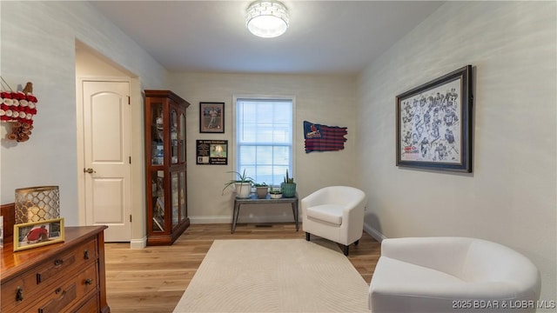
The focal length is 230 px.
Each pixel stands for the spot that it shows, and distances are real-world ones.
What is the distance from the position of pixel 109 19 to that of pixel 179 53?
2.82ft

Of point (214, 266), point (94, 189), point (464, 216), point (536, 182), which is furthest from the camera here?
point (94, 189)

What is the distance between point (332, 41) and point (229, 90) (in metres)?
1.85

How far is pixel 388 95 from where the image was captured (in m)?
2.92

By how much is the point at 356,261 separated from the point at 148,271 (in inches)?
85.9

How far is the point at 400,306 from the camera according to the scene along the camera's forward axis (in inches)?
40.9

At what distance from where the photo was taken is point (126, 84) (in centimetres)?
286

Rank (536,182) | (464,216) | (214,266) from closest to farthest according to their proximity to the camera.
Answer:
(536,182) → (464,216) → (214,266)

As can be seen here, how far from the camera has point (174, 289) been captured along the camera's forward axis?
2025 mm

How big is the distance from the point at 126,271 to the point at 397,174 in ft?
10.3

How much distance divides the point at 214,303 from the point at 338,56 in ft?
10.2

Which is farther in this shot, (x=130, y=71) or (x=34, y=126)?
(x=130, y=71)

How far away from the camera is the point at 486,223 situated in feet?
5.49

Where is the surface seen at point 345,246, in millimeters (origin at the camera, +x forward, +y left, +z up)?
(2641, -772, -1031)

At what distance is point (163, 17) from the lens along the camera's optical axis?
218cm

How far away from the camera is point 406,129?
2545 mm

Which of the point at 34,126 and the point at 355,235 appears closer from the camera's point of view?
the point at 34,126

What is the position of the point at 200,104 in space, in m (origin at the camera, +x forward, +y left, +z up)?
(3.77, 1.27, 0.85)

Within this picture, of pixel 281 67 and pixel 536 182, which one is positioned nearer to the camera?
pixel 536 182

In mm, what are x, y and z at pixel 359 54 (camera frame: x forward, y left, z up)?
(3055, -1065, 1353)

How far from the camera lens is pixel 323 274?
7.34ft

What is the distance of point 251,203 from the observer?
11.3ft

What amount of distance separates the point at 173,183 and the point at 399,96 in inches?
121
